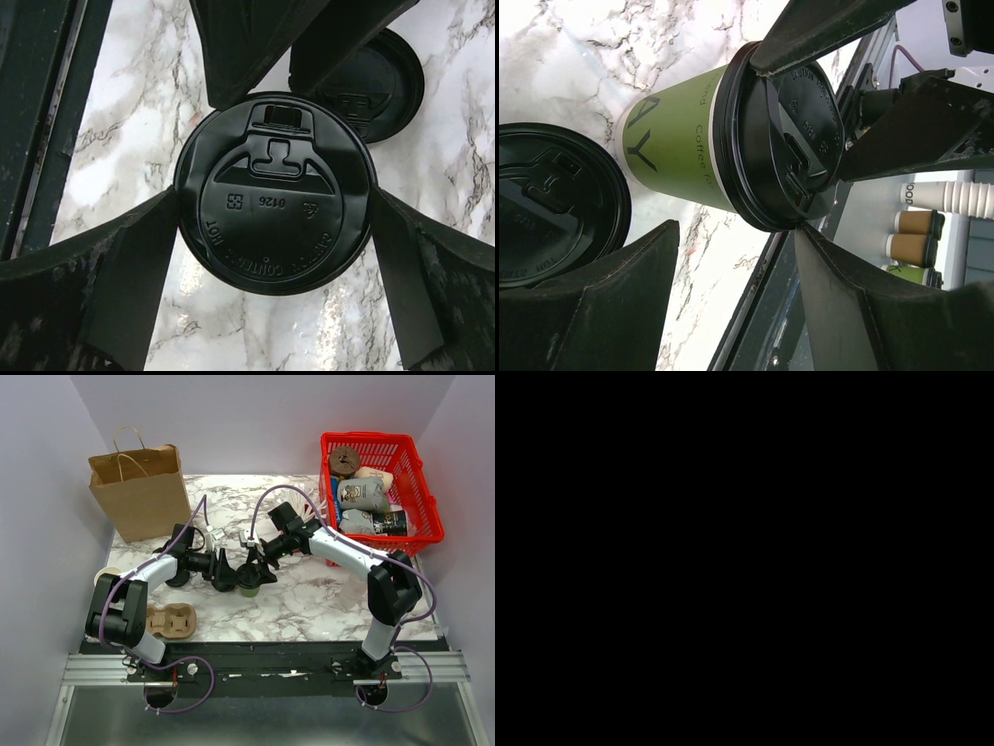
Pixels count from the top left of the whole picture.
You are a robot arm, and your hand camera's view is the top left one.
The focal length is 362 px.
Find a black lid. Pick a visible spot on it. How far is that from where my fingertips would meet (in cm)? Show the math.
Where the fingertips would meet: at (272, 200), depth ≈ 14.9 cm
Black lid: at (273, 191), depth ≈ 14.5 cm
Ahead = object depth - fingertip depth = 14.5 - 14.9 = -0.4 cm
Right of the fingertips ≈ 0.0 cm
Down from the fingertips ≈ -0.4 cm
Distance = √(ahead² + right² + down²) = √((-0.4)² + 0.0² + (-0.4)²) = 0.6 cm
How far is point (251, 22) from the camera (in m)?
0.126
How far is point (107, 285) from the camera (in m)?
0.091
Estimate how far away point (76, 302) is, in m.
0.079
